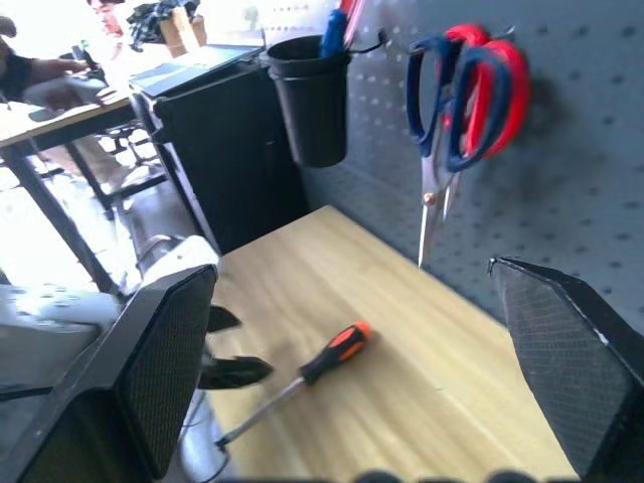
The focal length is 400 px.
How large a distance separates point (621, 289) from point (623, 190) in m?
0.076

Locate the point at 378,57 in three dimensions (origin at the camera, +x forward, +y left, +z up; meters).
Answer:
(0.391, -0.060, 0.182)

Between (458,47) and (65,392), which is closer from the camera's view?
(65,392)

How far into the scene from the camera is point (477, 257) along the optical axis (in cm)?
39.7

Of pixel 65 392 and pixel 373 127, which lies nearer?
pixel 65 392

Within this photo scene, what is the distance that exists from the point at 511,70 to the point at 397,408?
0.285 m

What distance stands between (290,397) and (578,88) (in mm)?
345

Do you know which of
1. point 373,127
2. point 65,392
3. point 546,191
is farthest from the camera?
point 373,127

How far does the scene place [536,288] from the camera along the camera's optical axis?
84 millimetres

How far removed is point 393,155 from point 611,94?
0.787ft

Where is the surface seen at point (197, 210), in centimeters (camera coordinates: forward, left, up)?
(84.5, 25.6, 6.5)

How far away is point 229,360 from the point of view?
33.3 cm

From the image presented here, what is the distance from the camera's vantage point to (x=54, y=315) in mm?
255

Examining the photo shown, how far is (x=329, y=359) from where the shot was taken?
397mm

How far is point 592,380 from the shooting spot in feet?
0.218

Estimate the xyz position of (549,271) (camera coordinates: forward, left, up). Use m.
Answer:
(0.086, -0.051, -0.006)

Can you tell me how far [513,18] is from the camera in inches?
9.84

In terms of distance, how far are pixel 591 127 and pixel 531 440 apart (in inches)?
9.39

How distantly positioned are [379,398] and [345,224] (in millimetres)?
306

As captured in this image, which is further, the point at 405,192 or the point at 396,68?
the point at 405,192

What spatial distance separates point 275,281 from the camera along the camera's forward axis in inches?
21.42

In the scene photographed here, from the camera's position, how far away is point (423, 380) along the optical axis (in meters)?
0.373

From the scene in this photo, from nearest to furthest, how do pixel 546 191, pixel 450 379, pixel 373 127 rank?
pixel 546 191, pixel 450 379, pixel 373 127
